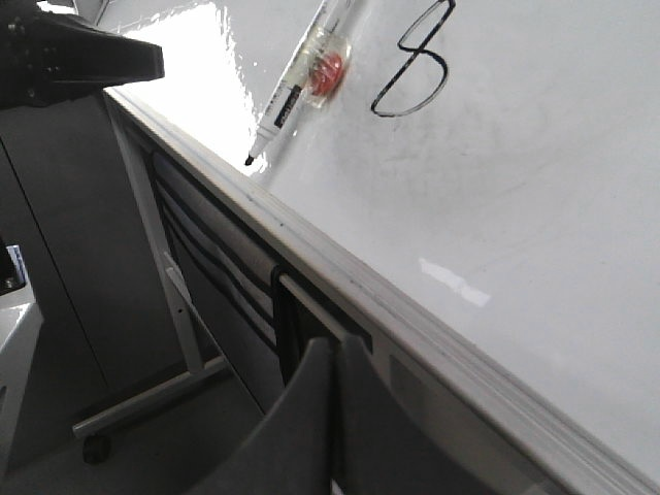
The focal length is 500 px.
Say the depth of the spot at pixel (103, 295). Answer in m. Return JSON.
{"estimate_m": 1.043}
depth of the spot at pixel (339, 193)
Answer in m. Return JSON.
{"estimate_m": 0.299}
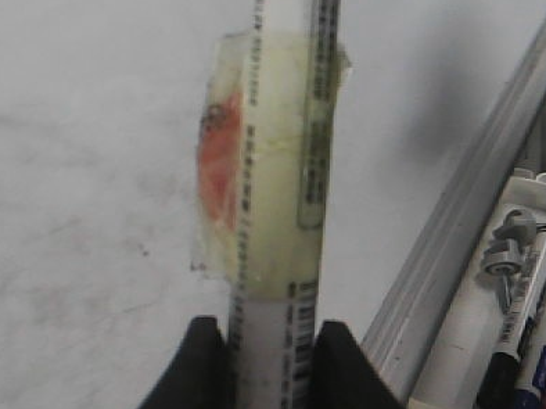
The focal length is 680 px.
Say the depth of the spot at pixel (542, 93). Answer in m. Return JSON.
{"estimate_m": 0.324}
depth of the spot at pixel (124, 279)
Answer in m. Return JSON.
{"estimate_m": 0.182}
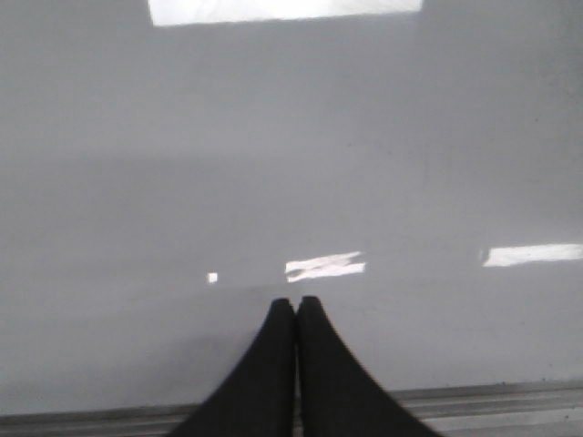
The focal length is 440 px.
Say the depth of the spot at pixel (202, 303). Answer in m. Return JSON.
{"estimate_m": 0.161}
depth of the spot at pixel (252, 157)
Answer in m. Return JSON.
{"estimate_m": 0.162}
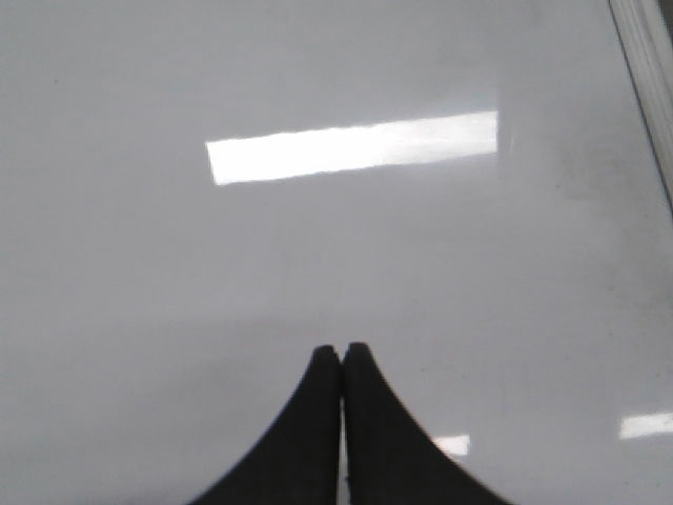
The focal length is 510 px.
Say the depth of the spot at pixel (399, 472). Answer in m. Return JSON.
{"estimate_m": 0.067}
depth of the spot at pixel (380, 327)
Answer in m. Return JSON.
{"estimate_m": 0.192}
